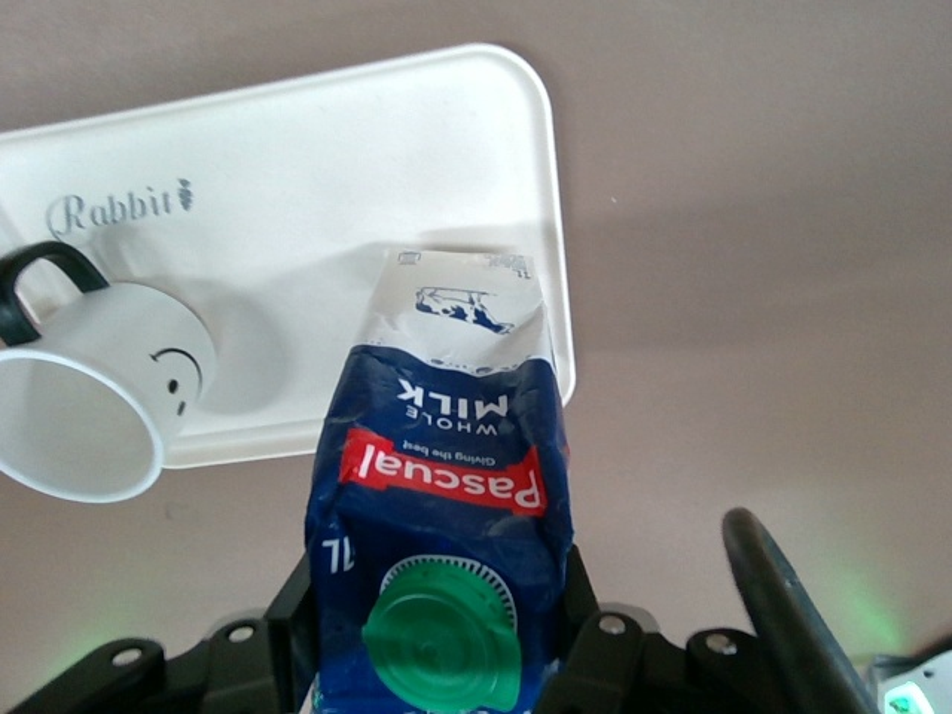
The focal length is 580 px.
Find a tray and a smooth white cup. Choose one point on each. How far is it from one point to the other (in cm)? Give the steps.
Tray: pixel (259, 201), depth ≈ 30.4 cm
Smooth white cup: pixel (113, 420), depth ≈ 31.9 cm
Difference across the image ≈ 14.7 cm
Depth difference = 31.9 - 30.4 = 1.5 cm
Distance = √(difference across the image² + depth difference²) = √(14.7² + 1.5²) = 14.8 cm
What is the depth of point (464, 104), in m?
0.28
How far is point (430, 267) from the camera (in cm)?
26.8
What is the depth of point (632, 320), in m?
0.35
